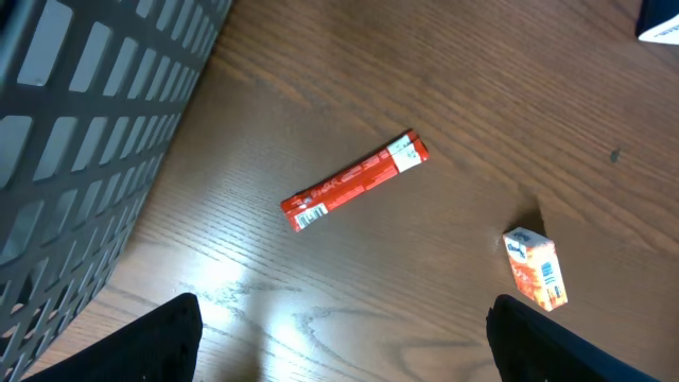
Centering the tool tip on the small orange box near (532, 250) calls for a sideways translation of 189 mm to the right.
Measured from the fingertips, the red stick packet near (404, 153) is 276 mm away.
Looking down the gripper's axis, the fingertips are behind the small orange box near (532, 250) by 209 mm.
